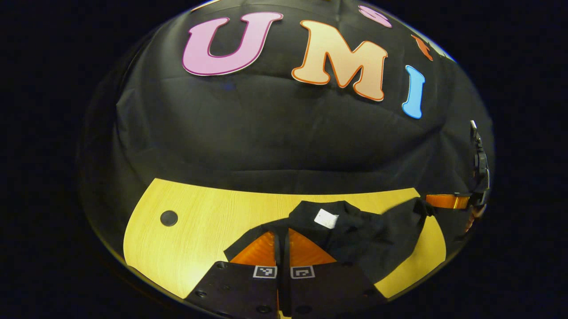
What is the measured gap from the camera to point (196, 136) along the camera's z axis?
1.332 ft

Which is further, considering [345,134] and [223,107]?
[345,134]

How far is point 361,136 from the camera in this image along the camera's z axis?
1.486 ft

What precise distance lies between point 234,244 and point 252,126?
1.172 ft

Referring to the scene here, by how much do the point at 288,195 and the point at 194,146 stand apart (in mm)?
378

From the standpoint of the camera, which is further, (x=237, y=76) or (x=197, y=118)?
(x=197, y=118)

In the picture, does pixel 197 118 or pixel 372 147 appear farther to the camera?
pixel 372 147

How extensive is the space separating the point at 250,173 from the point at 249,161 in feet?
0.20

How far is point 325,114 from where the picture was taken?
0.40 m

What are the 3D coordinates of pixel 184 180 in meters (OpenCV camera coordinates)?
(-0.464, 0.101, 0.532)

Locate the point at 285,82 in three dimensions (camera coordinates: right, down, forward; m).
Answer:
(0.004, -0.243, 0.326)

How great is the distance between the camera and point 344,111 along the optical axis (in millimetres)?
390

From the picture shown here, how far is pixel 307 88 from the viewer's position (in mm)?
342

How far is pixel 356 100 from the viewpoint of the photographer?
36.5 centimetres

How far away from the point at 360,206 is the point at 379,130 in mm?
326

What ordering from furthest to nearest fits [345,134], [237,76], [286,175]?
[286,175]
[345,134]
[237,76]

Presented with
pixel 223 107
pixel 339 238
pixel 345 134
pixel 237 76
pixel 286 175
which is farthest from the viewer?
pixel 286 175

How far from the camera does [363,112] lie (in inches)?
15.44

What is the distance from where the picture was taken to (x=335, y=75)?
1.027 ft

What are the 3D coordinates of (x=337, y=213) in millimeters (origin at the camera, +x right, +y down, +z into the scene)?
(135, 149, 313)

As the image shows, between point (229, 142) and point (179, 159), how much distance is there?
0.25 metres

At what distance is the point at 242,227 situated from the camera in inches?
10.12

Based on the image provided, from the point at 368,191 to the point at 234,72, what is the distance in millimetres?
809
